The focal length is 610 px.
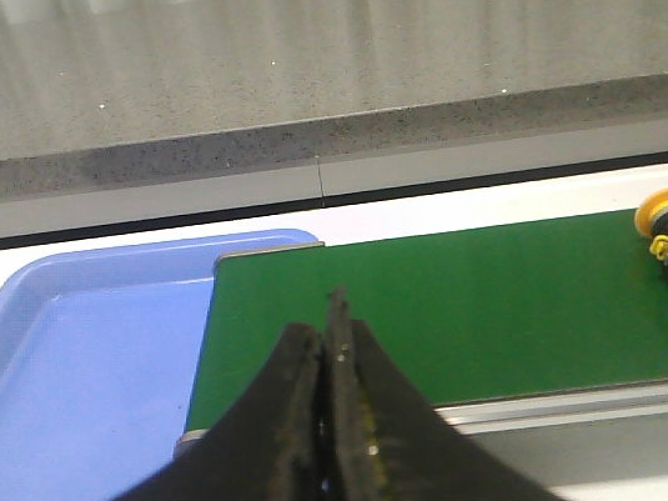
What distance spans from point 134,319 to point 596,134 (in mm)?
444

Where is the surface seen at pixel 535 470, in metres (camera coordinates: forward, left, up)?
(0.349, -0.111, -0.121)

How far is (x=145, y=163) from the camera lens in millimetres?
572

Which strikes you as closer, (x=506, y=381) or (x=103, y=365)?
(x=506, y=381)

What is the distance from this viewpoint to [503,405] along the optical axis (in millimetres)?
304

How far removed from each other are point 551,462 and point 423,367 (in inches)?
3.78

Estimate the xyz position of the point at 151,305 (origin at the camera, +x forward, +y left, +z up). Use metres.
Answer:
(0.505, 0.150, -0.045)

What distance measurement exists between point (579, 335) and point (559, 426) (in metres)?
0.049

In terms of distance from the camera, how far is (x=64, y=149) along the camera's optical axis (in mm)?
562

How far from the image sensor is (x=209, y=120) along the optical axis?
0.581 metres

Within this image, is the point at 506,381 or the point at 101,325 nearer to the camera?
the point at 506,381

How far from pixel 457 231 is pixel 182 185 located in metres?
0.289

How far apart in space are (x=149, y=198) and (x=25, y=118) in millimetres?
182

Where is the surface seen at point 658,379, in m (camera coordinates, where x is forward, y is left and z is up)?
(0.302, -0.155, -0.061)

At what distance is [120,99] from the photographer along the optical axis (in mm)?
664

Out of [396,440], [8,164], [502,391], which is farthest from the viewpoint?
[8,164]

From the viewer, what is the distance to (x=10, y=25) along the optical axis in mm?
1054

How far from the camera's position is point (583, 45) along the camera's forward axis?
0.635 metres

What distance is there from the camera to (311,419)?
0.090 metres

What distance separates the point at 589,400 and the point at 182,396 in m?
0.254

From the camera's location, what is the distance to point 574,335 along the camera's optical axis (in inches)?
13.03

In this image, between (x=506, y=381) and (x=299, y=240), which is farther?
(x=299, y=240)

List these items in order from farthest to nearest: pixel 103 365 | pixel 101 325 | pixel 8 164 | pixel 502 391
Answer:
1. pixel 8 164
2. pixel 101 325
3. pixel 103 365
4. pixel 502 391
